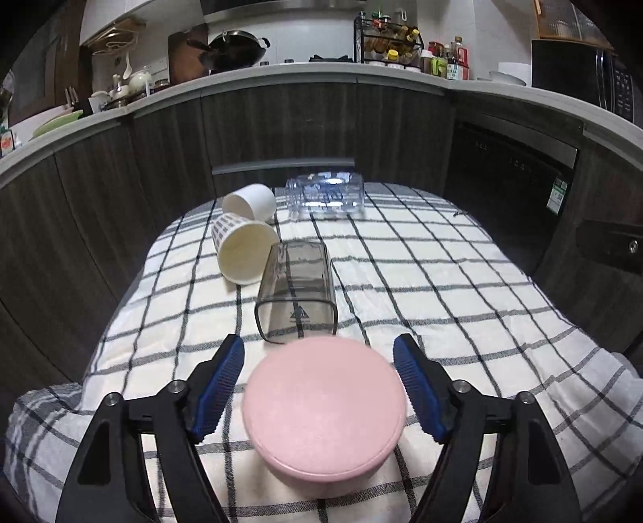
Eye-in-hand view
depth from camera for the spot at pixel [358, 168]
37 in
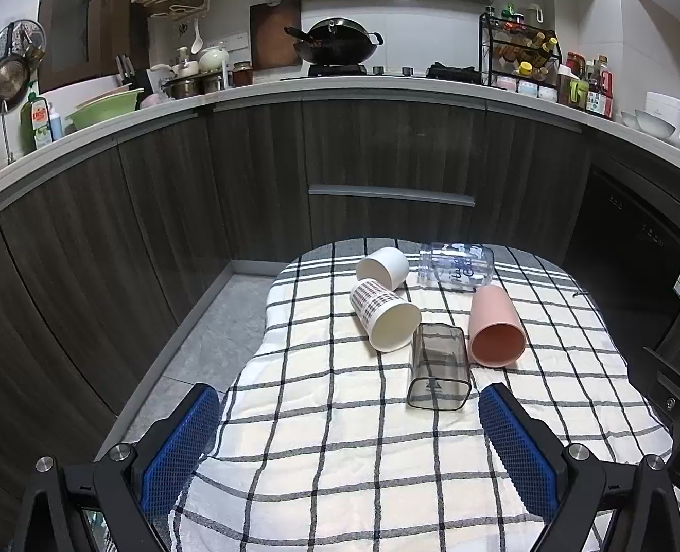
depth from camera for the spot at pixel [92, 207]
24 in
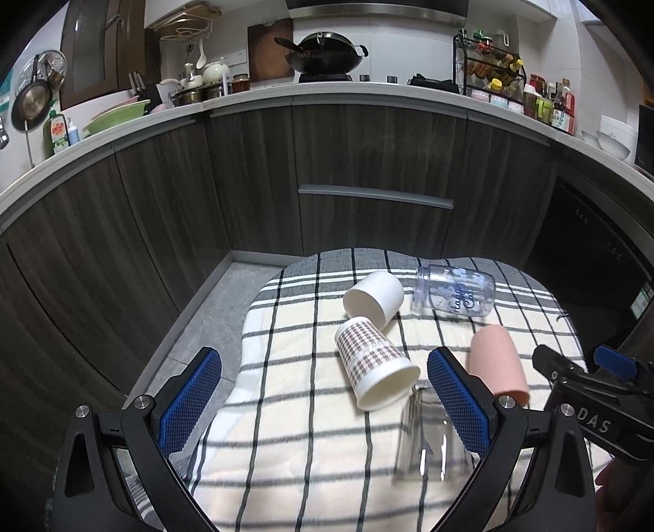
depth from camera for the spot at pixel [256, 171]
36 in
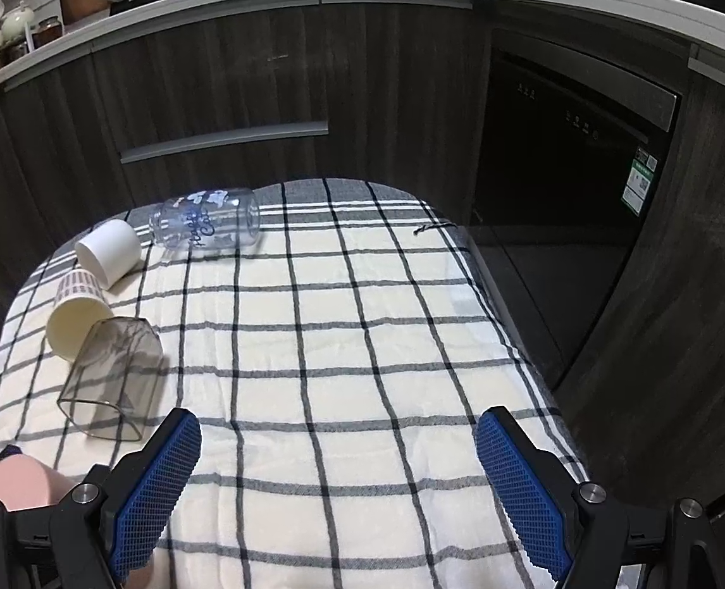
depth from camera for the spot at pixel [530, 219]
30 in
